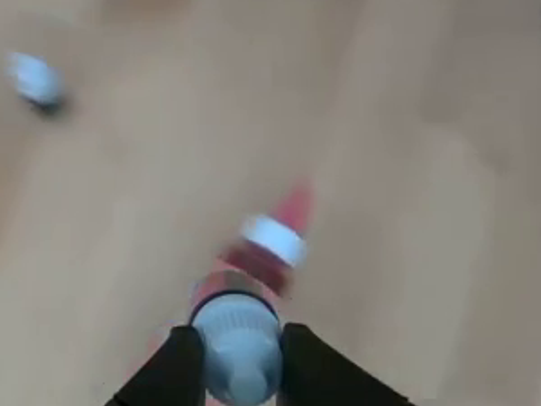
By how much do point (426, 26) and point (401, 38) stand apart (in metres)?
0.017

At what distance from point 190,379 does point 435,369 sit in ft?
0.860

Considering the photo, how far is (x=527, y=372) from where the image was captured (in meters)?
0.325

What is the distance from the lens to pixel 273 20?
345 millimetres

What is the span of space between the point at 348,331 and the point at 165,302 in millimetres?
97

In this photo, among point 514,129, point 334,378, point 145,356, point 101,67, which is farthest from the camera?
point 514,129

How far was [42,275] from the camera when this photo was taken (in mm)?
285

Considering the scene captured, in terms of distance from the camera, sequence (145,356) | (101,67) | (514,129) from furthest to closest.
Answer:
(514,129)
(101,67)
(145,356)

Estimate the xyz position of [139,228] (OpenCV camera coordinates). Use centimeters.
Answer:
(-6.9, 1.3, 30.2)

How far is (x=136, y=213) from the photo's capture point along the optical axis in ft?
0.994

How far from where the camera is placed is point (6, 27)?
0.313 metres

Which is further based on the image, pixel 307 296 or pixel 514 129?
pixel 514 129

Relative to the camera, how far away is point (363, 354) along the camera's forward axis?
310 millimetres

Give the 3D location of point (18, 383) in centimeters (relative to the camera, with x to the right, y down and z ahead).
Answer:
(-12.6, 9.0, 27.0)

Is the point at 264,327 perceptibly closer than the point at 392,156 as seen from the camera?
Yes

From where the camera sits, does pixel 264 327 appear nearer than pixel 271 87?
Yes

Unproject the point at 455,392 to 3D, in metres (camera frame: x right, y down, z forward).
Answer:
(0.094, 0.099, 0.315)

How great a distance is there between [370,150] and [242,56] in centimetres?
8.8

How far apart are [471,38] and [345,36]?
7.3 centimetres

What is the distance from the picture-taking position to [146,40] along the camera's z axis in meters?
0.327

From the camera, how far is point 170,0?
1.101 ft

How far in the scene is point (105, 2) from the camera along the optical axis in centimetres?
32.8

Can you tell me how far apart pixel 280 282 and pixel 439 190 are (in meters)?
0.112
